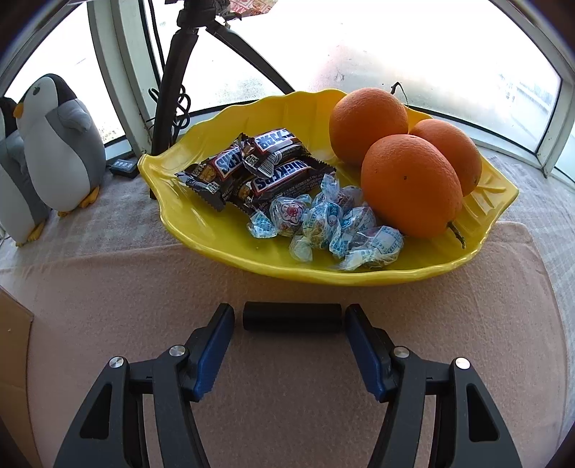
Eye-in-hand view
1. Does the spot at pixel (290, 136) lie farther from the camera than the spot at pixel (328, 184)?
Yes.
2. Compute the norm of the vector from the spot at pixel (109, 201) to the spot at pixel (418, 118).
~364 millimeters.
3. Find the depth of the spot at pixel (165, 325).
~122 millimeters.
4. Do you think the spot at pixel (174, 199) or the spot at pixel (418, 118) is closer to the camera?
The spot at pixel (174, 199).
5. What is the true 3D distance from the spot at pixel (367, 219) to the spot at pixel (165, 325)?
~142 millimeters.
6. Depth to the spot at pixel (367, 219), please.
~123 millimeters.
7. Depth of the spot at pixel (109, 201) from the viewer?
~200 millimeters.
